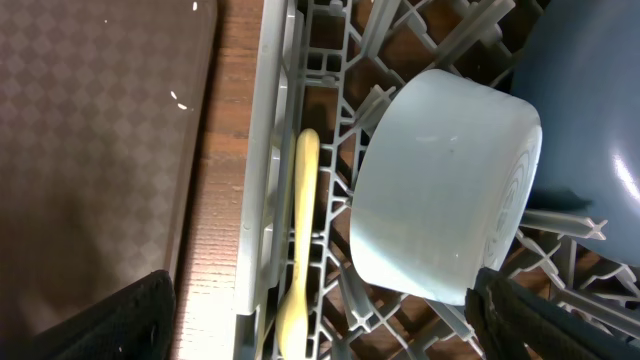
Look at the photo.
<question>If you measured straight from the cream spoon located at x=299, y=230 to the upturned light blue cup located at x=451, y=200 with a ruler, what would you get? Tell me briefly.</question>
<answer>They're about 0.116 metres apart.</answer>
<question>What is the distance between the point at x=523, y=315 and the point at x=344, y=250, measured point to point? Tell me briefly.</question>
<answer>About 0.178 metres, straight-line.</answer>
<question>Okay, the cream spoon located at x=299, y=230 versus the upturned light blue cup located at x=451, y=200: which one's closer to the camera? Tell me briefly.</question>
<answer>The upturned light blue cup, it seems.</answer>
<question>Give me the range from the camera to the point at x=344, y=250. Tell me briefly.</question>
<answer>I'd estimate 0.243 metres.</answer>
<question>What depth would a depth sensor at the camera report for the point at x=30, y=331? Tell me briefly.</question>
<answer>I'd estimate 0.240 metres.</answer>
